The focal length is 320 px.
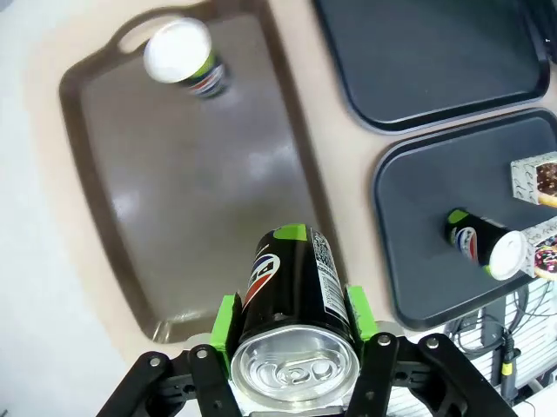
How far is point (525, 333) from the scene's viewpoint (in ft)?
1.92

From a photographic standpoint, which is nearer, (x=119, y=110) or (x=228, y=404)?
(x=228, y=404)

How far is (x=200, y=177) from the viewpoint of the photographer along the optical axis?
0.36 meters

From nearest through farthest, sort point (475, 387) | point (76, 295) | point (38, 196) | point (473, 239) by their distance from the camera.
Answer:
1. point (475, 387)
2. point (473, 239)
3. point (38, 196)
4. point (76, 295)

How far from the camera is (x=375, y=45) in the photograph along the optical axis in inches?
12.62

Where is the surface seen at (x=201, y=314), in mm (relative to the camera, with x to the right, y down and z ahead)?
(-105, 139, 407)

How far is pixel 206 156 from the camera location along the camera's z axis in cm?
35.6

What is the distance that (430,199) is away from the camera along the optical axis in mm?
363

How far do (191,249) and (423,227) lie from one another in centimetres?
29.5

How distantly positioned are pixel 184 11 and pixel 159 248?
29.3 centimetres

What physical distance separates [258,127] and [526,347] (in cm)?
85.8

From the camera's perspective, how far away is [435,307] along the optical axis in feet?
1.31

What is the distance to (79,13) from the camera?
1.030ft

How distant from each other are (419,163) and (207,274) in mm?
298

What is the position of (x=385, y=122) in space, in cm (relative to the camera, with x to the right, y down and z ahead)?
(12.5, -10.5, 34.3)

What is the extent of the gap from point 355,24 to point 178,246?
345mm

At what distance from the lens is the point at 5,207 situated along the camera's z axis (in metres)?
0.39

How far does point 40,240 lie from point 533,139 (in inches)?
29.61

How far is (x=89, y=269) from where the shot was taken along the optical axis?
0.40 metres

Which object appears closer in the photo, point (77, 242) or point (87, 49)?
point (87, 49)

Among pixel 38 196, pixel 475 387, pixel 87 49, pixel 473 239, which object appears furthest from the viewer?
pixel 38 196

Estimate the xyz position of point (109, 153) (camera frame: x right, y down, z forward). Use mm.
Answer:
(-215, -75, 357)
